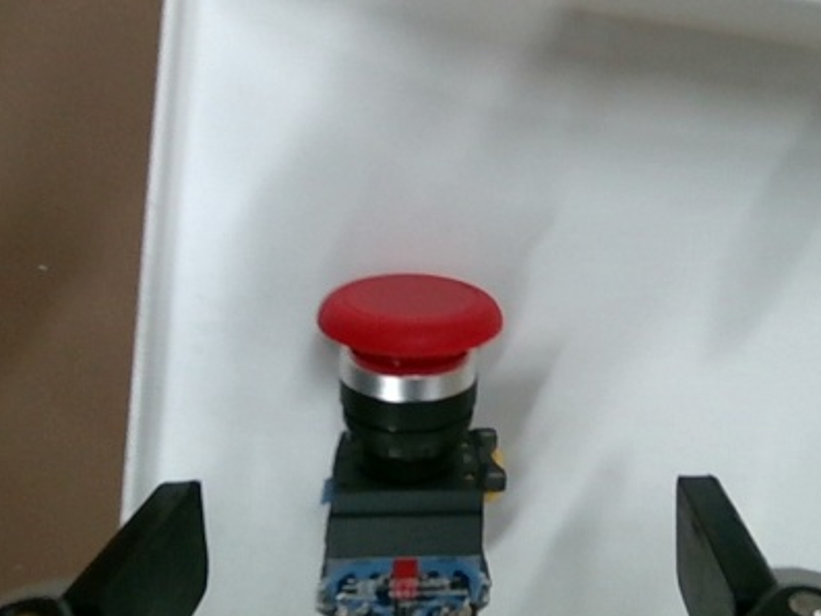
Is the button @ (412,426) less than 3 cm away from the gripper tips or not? Yes.
